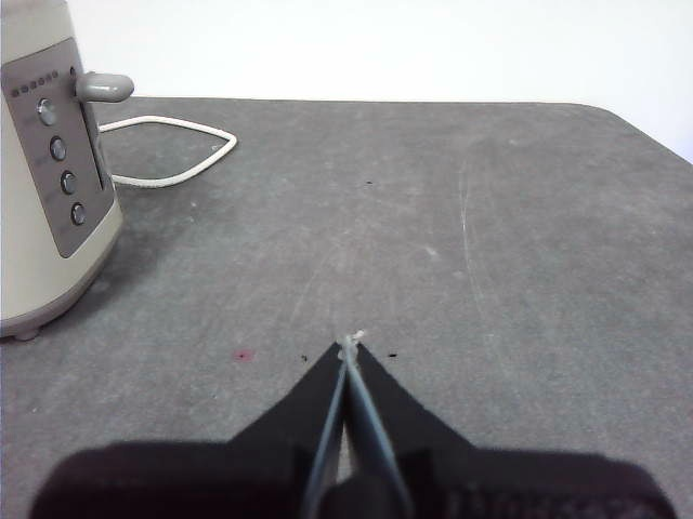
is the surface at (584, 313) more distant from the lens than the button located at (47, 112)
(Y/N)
Y.
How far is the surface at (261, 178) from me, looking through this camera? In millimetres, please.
Approximately 491 millimetres.
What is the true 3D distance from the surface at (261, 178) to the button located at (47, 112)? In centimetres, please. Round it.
Approximately 24 centimetres.
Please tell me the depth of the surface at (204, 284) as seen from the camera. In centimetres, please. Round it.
Approximately 34 centimetres.
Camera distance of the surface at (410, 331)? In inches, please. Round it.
Approximately 12 inches.
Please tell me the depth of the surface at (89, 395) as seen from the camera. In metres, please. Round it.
Approximately 0.26 metres.
